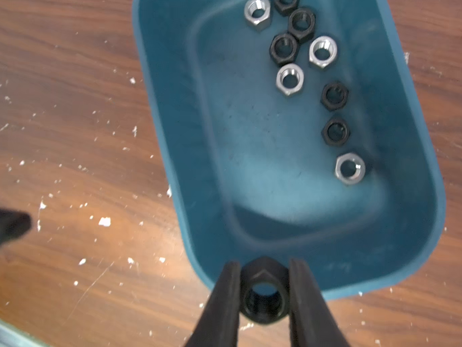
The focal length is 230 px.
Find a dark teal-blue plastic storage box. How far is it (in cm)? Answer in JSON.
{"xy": [411, 222], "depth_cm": 15.2}
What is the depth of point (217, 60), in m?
0.228
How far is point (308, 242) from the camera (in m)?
0.195
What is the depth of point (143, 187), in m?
0.236
